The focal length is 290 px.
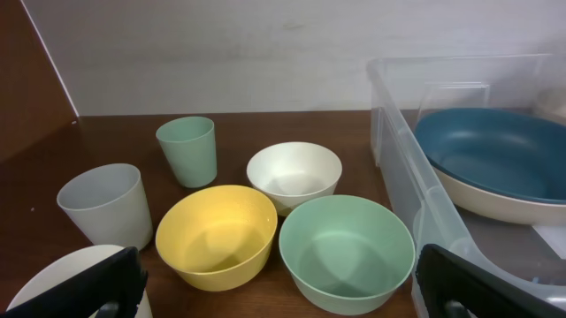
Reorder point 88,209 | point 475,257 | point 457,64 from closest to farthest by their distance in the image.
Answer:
point 475,257, point 88,209, point 457,64

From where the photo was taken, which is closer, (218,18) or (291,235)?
(291,235)

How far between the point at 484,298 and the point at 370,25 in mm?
550

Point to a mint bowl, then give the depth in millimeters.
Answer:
(347, 252), 301 millimeters

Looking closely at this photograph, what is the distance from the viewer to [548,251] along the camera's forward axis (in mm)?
288

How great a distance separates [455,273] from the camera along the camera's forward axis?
0.076 metres

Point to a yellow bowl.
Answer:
[217, 234]

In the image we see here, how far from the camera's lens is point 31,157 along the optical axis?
516 mm

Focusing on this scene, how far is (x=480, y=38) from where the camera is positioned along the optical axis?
1.713 feet

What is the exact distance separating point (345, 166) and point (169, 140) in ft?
0.853

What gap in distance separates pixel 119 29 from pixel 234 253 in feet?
1.717

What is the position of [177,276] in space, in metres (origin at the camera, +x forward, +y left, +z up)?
(0.290, 0.109, -0.119)

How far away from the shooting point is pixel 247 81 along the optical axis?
1.974 ft

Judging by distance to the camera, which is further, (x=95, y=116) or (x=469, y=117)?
(x=95, y=116)

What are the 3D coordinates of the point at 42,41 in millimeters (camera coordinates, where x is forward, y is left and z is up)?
(583, 498, 242)

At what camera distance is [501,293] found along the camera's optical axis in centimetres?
6.2

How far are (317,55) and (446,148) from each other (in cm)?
29.2

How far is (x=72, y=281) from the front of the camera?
0.068 meters

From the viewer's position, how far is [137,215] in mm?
299
